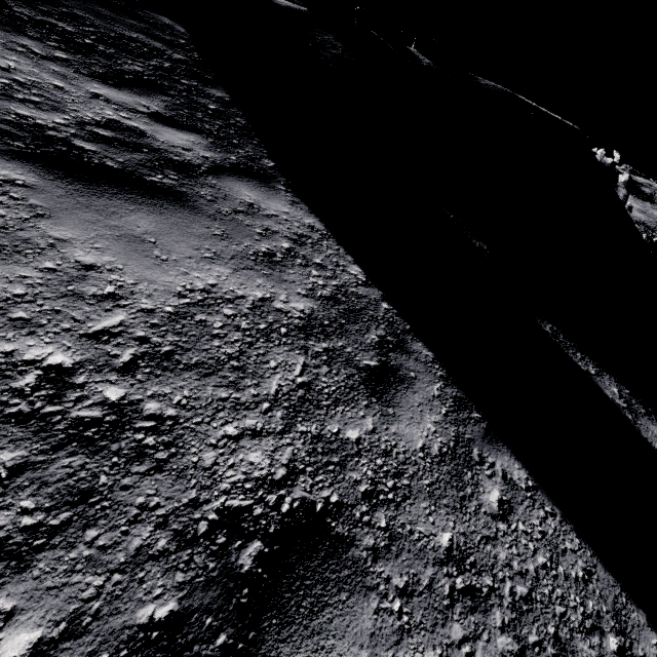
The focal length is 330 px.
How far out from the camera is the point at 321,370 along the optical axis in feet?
7.36

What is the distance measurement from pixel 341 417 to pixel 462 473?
0.91 metres

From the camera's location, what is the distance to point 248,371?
1.97 m

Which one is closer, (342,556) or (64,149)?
(342,556)

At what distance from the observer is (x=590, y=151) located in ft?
40.7

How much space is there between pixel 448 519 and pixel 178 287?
219 centimetres

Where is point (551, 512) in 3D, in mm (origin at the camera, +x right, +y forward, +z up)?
(1555, 2287, -1283)

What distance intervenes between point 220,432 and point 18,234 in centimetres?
169

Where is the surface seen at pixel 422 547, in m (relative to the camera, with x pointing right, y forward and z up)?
(0.49, 1.70, -1.13)

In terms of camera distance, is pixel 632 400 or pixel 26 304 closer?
pixel 26 304

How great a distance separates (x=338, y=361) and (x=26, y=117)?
3372 mm

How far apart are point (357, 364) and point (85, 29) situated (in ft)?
21.2

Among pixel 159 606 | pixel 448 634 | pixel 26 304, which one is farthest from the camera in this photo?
pixel 26 304

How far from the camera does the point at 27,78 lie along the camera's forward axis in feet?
10.8

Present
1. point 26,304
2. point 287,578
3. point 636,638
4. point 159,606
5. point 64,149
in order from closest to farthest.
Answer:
point 159,606, point 287,578, point 26,304, point 636,638, point 64,149

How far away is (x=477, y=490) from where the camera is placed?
2.13 meters

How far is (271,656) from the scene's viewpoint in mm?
1178

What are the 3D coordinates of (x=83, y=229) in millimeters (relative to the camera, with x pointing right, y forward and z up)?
(-1623, 2178, 657)

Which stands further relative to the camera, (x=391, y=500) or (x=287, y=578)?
(x=391, y=500)

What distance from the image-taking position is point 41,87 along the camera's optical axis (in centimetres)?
329

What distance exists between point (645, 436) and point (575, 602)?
118 inches

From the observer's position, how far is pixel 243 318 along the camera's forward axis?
7.38ft

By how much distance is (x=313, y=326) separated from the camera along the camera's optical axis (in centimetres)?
251
